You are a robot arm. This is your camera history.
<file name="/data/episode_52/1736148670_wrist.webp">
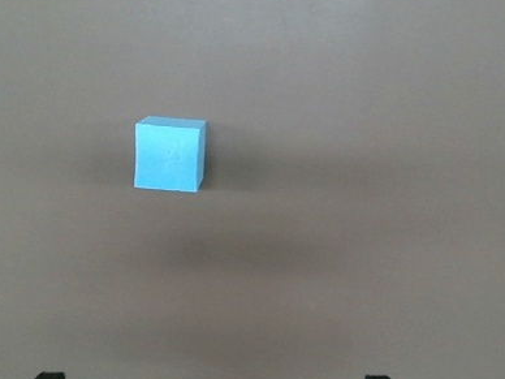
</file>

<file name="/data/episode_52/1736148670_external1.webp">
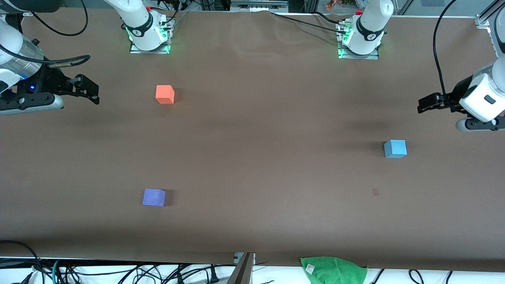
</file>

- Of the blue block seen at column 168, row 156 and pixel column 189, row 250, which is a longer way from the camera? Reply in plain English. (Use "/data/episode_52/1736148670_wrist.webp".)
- Pixel column 189, row 250 is farther.
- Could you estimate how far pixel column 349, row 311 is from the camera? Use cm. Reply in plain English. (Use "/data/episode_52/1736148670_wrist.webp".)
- Approximately 57.3cm.
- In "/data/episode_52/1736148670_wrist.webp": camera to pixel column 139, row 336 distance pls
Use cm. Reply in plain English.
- That's 58.5cm.
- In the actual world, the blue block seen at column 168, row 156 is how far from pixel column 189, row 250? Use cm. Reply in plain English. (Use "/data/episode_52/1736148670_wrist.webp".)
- Roughly 12.8cm in a straight line.
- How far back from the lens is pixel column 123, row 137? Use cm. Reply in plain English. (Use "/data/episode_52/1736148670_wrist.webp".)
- It's 52.2cm away.
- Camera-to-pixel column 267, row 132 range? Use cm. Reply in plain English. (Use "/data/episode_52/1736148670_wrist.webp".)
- The depth is 51.8cm.
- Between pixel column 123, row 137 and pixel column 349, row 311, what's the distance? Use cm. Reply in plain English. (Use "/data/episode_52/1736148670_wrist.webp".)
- Around 31.5cm, point to point.
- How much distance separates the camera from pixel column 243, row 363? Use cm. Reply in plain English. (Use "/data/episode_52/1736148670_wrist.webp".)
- It's roughly 59.3cm from the lens.
